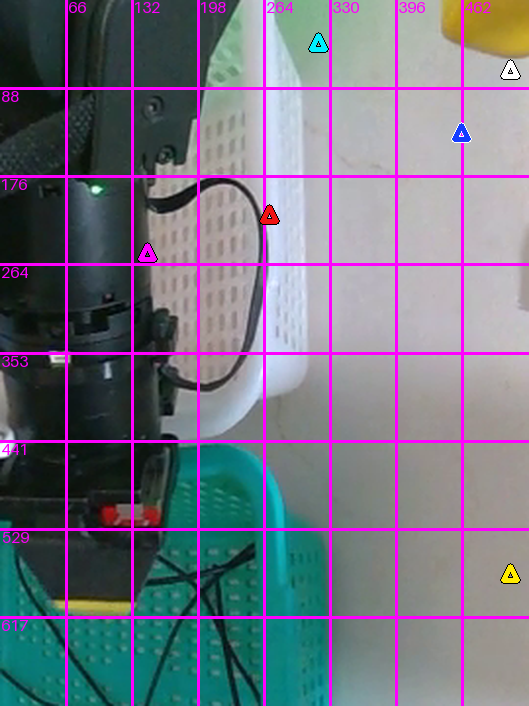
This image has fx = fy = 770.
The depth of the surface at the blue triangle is 42.0 cm.
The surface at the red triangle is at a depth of 34.7 cm.
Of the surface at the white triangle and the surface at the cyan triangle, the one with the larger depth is the surface at the cyan triangle.
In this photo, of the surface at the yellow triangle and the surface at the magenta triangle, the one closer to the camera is the surface at the magenta triangle.
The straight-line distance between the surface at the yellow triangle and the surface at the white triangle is 24.8 cm.
